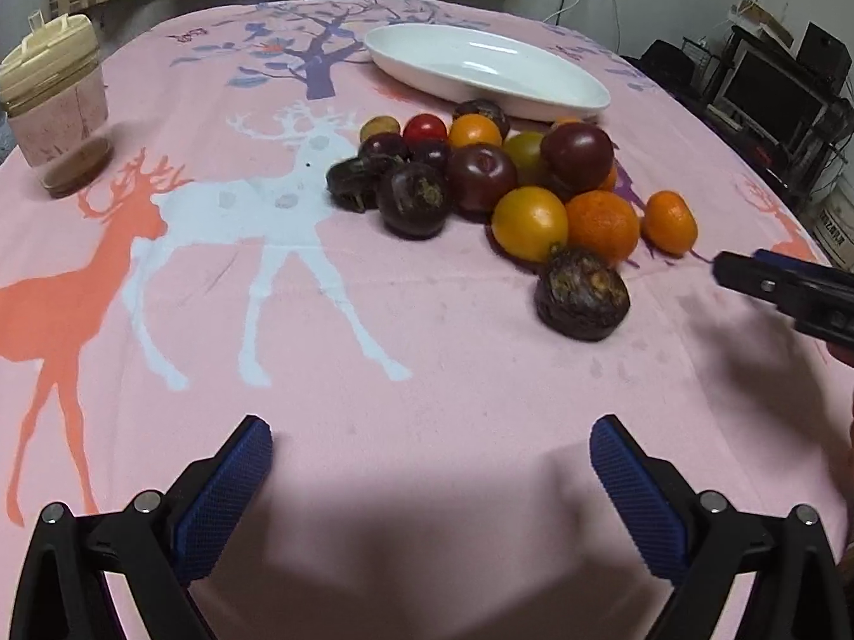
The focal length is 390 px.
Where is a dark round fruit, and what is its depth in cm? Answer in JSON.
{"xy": [412, 196], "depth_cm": 17.6}
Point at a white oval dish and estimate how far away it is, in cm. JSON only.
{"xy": [454, 64], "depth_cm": 36.6}
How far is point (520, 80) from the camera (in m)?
0.37
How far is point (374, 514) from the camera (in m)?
0.11
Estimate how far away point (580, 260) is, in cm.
16.2
